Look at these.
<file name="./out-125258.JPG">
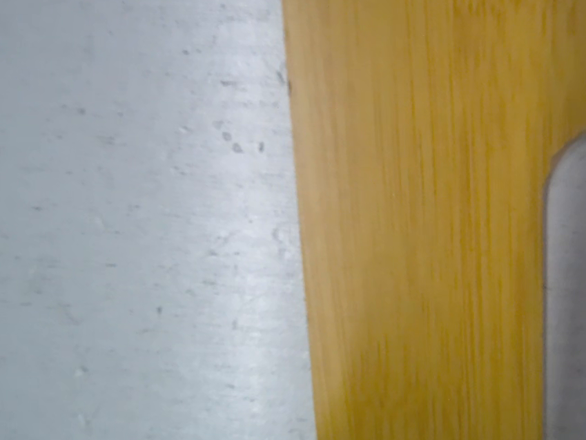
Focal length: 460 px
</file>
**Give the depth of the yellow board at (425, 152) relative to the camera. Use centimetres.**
About 8 centimetres.

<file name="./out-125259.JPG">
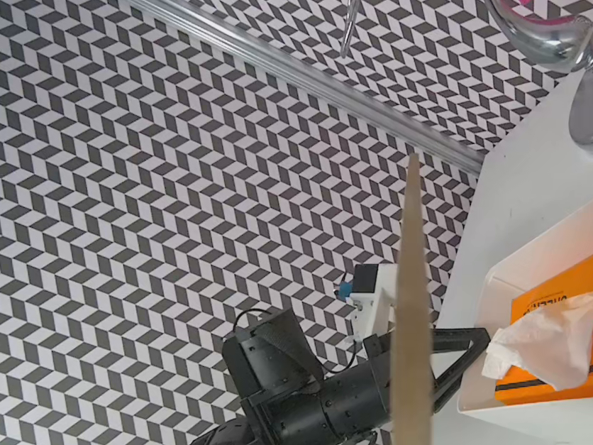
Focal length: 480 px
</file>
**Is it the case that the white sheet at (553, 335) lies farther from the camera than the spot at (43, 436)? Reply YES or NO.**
NO.

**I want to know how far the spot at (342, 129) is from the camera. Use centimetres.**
Looks like 89 centimetres.

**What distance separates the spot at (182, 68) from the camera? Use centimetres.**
About 88 centimetres from the camera.

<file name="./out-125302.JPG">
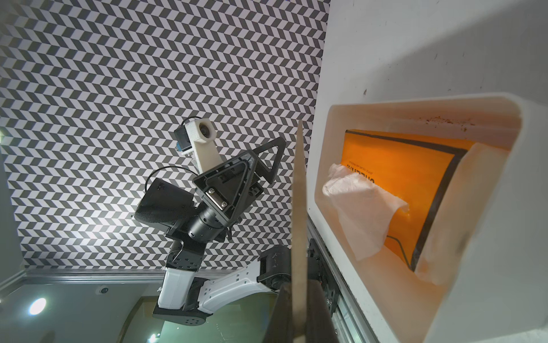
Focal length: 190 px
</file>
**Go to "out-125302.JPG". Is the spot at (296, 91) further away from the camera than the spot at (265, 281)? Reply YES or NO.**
YES.

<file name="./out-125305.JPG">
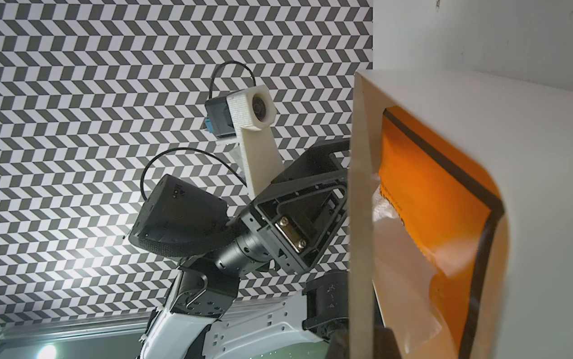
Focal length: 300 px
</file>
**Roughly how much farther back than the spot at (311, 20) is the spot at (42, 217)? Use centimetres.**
About 15 centimetres.

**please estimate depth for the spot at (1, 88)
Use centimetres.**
Maybe 62 centimetres.

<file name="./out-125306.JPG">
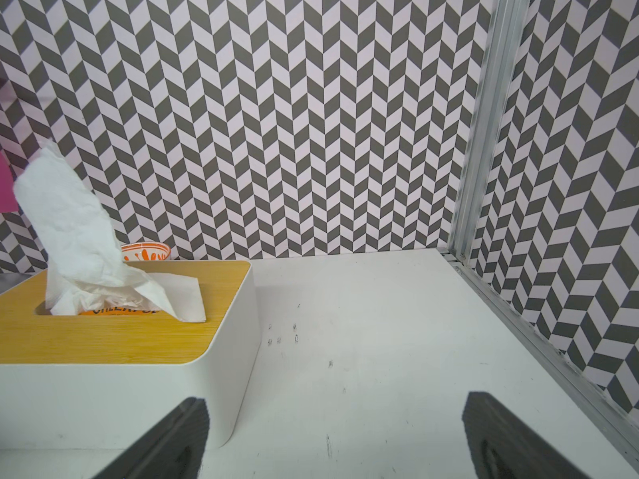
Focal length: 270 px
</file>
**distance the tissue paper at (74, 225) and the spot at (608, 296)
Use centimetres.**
48 centimetres or so.

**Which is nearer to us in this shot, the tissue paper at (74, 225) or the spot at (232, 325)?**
The tissue paper at (74, 225), I think.

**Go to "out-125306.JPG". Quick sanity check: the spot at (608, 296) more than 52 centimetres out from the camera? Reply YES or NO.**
NO.

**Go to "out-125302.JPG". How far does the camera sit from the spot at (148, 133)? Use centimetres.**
Around 57 centimetres.

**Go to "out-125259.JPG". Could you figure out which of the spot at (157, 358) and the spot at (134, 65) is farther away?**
Probably the spot at (134, 65).

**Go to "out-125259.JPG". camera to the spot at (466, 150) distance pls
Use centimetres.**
88 centimetres.

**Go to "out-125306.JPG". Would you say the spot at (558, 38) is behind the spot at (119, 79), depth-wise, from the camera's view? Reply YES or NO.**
NO.

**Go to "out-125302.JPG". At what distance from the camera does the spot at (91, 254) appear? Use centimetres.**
Estimated at 62 centimetres.

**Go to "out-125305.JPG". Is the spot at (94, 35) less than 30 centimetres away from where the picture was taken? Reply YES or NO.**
NO.

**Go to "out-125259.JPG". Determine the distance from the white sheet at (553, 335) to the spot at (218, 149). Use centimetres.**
66 centimetres or so.

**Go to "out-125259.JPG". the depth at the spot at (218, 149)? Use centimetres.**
The spot at (218, 149) sits about 85 centimetres away.

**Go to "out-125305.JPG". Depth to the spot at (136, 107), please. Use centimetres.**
Approximately 63 centimetres.

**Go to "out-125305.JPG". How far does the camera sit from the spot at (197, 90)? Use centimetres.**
Estimated at 61 centimetres.

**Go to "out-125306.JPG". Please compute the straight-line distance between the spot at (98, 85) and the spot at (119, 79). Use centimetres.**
~3 centimetres

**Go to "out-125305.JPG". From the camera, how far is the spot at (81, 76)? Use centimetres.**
It's roughly 61 centimetres from the lens.

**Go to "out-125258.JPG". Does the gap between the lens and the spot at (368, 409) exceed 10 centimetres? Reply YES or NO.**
NO.

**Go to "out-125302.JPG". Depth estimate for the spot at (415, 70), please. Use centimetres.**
Approximately 22 centimetres.

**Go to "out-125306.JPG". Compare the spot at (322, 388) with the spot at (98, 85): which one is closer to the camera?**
The closer one is the spot at (322, 388).

